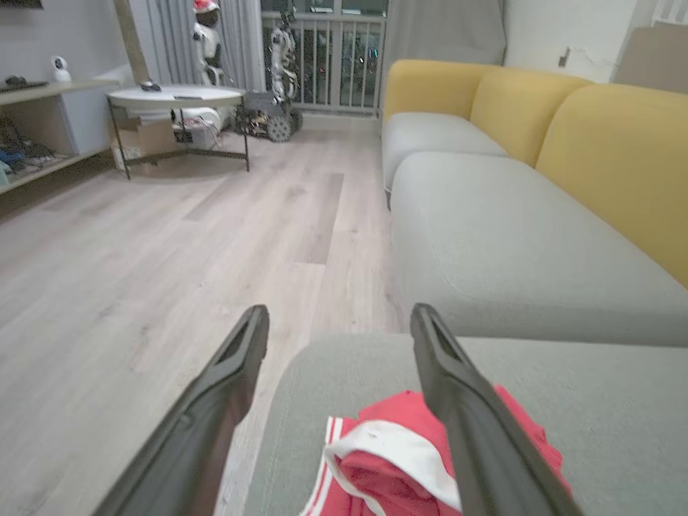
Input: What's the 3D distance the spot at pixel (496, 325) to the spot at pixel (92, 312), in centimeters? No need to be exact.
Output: Estimated: 117 cm.
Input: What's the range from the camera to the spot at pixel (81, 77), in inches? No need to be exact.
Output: Depth: 92 in.
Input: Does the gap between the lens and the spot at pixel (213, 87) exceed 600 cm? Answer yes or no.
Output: no
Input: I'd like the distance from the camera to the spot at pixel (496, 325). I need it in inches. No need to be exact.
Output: Somewhere near 28 in.
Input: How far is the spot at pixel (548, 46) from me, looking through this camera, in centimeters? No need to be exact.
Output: Approximately 227 cm.
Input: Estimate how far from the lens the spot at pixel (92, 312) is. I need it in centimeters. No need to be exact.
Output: I'd estimate 112 cm.
